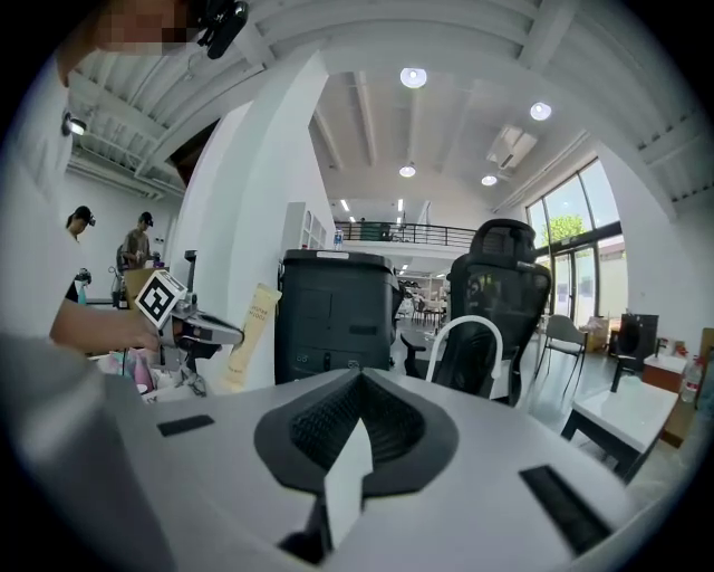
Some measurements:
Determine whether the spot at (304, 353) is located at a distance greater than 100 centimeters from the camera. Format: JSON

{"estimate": false}

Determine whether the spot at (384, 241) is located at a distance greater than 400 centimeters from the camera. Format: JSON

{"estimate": true}

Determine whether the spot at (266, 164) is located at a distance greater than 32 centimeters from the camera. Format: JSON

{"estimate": true}

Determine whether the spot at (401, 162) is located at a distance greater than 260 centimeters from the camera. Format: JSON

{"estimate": true}

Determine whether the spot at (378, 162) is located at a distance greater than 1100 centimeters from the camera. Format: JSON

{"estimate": false}

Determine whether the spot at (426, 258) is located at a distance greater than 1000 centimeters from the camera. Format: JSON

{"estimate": false}

